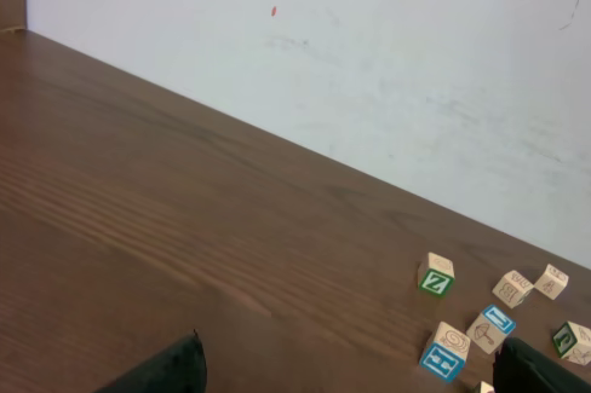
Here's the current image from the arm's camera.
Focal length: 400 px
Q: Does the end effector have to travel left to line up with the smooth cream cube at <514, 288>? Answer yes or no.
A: no
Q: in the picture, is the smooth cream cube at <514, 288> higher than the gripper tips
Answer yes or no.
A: yes
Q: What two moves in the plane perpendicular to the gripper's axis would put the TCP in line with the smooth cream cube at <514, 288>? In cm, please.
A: right by 18.8 centimeters, down by 20.1 centimeters
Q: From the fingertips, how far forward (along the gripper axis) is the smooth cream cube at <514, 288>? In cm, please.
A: 30.2 centimeters
